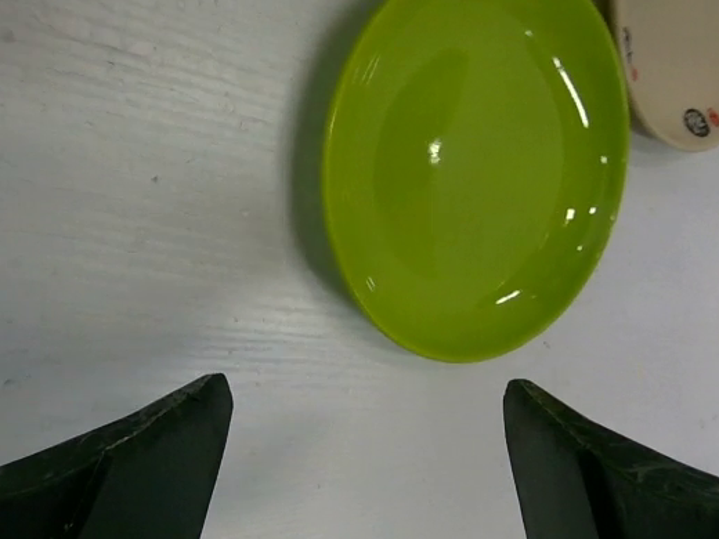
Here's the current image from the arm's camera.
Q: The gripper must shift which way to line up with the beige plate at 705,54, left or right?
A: Going by the photo, right.
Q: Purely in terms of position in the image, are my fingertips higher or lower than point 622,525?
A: The fingertips are higher in the image.
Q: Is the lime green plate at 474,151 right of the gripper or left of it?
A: The answer is right.
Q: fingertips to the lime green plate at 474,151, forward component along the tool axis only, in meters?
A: 0.108 m or so.
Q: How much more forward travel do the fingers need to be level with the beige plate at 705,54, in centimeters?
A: 20.2 cm.
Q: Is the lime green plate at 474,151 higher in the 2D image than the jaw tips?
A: Yes.
